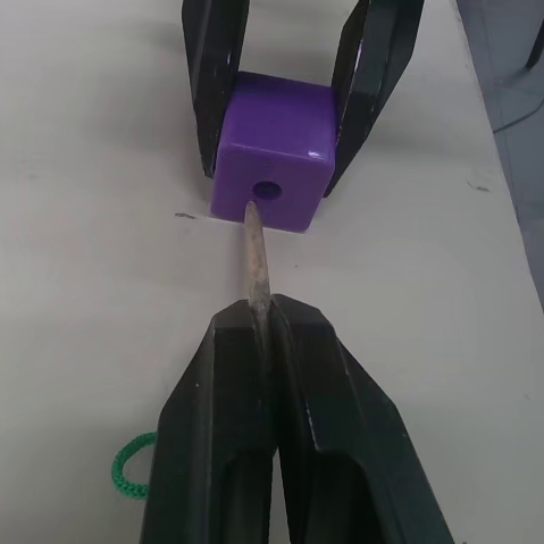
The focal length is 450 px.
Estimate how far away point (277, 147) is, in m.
0.108
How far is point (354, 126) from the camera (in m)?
0.115
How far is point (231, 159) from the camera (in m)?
0.111
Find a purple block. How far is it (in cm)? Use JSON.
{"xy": [275, 153], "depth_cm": 10.8}
